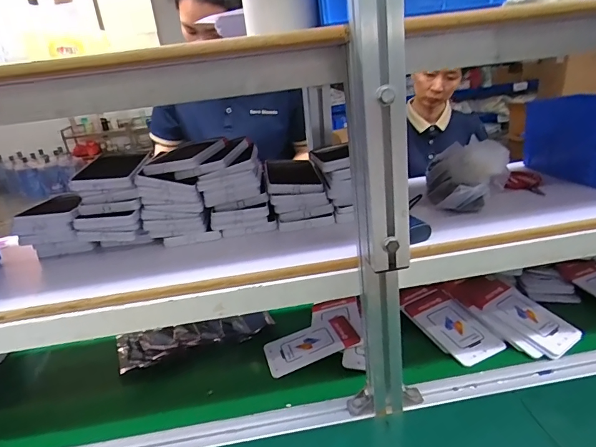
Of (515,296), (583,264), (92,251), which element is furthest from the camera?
(583,264)

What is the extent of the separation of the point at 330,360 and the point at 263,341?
0.15 meters

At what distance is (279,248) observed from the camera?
25.49 inches

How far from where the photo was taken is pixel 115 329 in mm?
507

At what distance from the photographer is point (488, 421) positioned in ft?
1.79

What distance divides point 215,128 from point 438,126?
29.13 inches

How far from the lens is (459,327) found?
0.70 metres

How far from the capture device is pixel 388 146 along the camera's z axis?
395 mm

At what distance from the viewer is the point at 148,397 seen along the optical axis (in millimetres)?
691

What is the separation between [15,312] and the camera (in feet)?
1.62

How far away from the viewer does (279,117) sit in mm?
1112

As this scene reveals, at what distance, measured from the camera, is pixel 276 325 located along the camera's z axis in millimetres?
785

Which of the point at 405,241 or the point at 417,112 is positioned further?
the point at 417,112

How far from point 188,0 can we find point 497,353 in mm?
897

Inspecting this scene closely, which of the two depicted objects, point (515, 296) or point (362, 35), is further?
point (515, 296)

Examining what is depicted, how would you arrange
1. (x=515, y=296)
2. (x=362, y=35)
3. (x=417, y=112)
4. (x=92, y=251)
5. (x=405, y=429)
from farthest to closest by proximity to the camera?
(x=417, y=112) > (x=515, y=296) > (x=92, y=251) > (x=405, y=429) > (x=362, y=35)

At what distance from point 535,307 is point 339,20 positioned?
0.58m

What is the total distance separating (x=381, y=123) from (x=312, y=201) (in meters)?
0.26

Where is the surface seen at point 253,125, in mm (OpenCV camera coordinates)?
(-121, -265, 1103)

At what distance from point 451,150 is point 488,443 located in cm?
43.6

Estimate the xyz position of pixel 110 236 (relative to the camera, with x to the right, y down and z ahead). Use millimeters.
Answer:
(-283, 19, 616)

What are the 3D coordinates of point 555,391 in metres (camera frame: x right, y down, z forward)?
(0.374, 0.244, 0.594)

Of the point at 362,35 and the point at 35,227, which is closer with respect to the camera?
the point at 362,35
